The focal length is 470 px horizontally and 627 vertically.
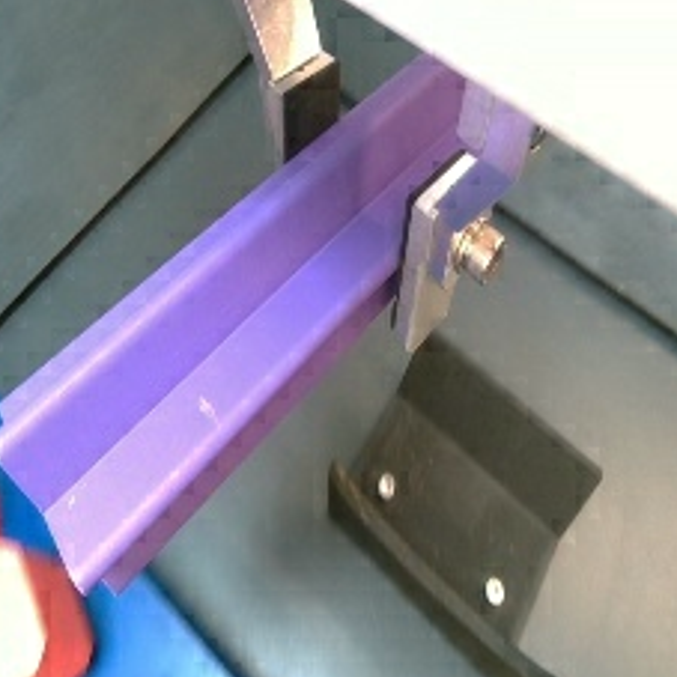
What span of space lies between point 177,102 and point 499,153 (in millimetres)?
341

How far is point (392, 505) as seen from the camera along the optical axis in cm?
28.5

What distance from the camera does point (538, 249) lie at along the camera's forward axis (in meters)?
0.36

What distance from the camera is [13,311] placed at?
33.5 centimetres

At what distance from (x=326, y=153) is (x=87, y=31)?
0.30m

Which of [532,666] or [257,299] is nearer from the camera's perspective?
[257,299]

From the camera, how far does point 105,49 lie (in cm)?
35.2

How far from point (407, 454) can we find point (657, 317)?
0.656 ft

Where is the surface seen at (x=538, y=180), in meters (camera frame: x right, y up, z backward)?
(0.150, 0.089, -0.355)

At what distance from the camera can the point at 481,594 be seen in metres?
0.27

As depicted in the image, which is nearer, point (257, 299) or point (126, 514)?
point (126, 514)

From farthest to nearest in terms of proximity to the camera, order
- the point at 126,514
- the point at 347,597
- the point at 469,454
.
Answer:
the point at 469,454, the point at 347,597, the point at 126,514

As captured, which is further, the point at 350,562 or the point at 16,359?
the point at 16,359

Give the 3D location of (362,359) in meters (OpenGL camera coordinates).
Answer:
(0.017, -0.011, -0.328)

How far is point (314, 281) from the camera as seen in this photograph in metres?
0.14

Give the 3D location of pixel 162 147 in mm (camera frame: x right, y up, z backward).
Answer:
(-147, 119, -388)

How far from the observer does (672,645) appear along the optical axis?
26.7 centimetres

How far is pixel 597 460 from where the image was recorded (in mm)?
305

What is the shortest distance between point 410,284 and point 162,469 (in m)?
0.08

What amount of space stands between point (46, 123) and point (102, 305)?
106 mm

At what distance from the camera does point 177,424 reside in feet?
0.39

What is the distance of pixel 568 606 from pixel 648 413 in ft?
0.39

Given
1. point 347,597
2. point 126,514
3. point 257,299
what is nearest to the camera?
point 126,514
